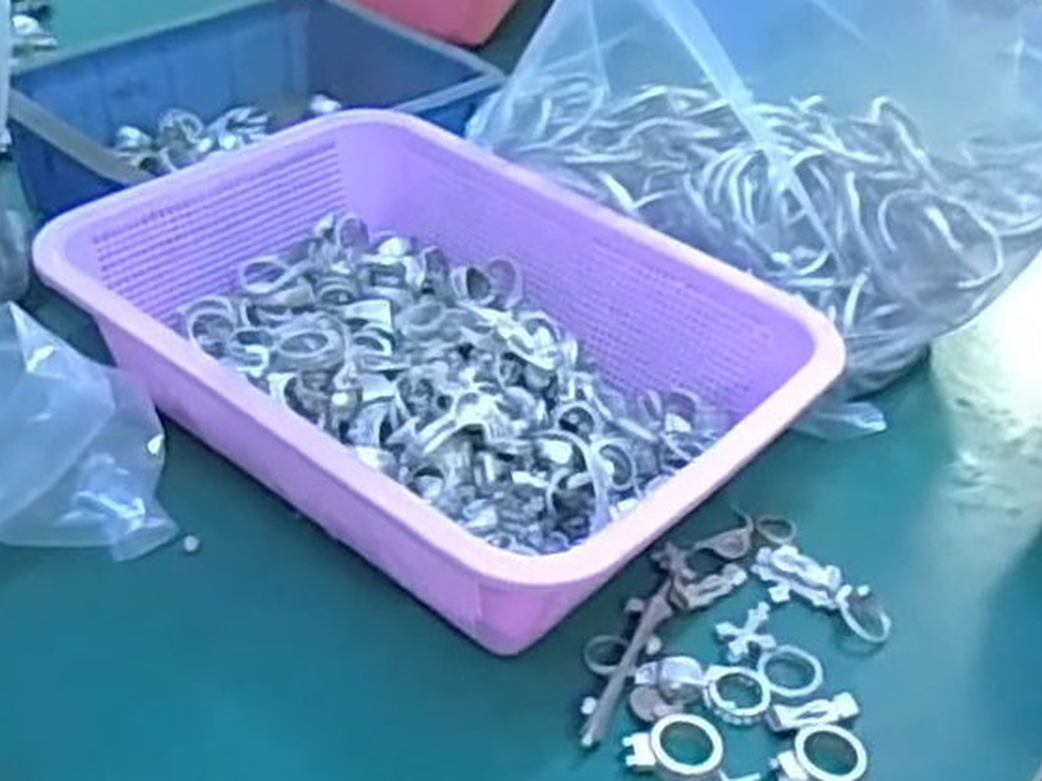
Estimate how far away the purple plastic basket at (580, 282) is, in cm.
55.5
